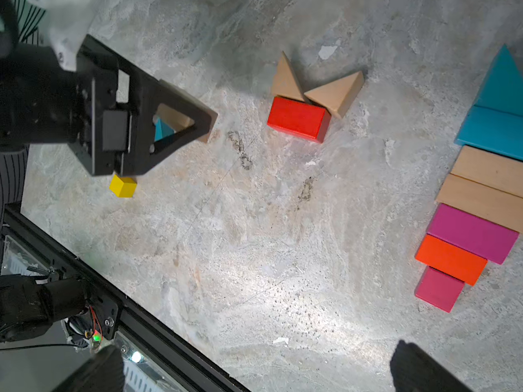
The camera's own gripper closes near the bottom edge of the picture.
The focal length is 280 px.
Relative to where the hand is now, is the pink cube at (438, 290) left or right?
Should be right.
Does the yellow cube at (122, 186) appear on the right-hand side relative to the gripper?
nope
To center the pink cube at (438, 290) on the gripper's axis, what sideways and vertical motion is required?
The sideways and vertical offset from the gripper's axis to the pink cube at (438, 290) is 0.168 m right and 0.076 m down.
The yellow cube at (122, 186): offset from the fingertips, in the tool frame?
Shift 0.197 m left, 0.048 m down and 0.323 m forward.
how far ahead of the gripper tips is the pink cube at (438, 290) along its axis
0.140 m ahead.
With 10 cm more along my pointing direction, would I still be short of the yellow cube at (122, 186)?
yep
